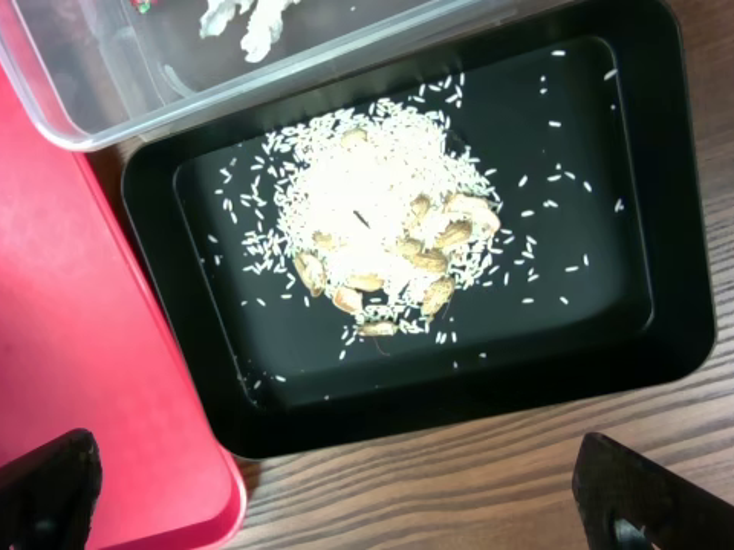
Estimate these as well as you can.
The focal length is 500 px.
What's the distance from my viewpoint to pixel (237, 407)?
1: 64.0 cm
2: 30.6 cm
2
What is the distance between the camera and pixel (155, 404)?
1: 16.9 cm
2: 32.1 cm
2
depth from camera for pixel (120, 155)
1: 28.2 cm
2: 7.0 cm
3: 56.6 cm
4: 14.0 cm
1
